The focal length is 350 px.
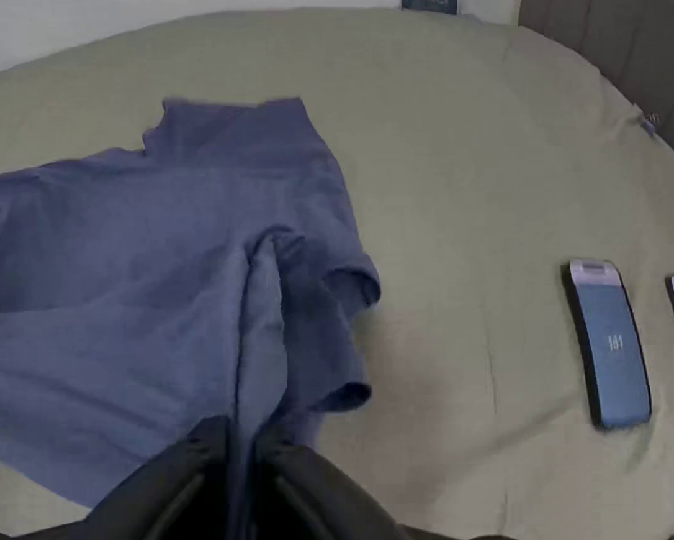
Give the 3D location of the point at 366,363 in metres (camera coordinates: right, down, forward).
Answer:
(0.021, 0.062, 0.233)

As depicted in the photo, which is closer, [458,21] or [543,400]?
[543,400]

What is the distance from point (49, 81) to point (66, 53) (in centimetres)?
29.4

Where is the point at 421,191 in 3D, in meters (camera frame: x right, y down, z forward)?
(0.082, -0.074, 0.331)

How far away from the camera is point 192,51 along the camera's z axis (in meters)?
0.559

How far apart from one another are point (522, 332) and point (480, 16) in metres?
1.105

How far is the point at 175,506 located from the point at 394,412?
0.178 meters

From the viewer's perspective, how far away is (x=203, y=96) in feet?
1.404

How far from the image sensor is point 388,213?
31.1 centimetres

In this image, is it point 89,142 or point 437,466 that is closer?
point 437,466

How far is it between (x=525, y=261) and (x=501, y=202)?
70mm

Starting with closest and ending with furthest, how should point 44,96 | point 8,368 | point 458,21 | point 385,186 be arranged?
1. point 8,368
2. point 385,186
3. point 44,96
4. point 458,21

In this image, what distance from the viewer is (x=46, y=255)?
22.3 cm

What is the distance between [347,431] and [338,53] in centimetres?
57.1

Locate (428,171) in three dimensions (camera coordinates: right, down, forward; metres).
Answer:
(0.096, -0.098, 0.350)

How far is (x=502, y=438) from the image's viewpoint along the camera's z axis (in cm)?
21.0

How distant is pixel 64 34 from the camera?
0.731 metres

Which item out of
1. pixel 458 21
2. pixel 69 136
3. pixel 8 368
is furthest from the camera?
pixel 458 21

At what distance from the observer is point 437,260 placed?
287 mm

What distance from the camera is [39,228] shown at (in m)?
0.236

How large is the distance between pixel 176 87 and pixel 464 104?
0.420 meters

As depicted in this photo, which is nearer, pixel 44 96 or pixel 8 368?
pixel 8 368

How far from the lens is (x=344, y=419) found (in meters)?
0.210
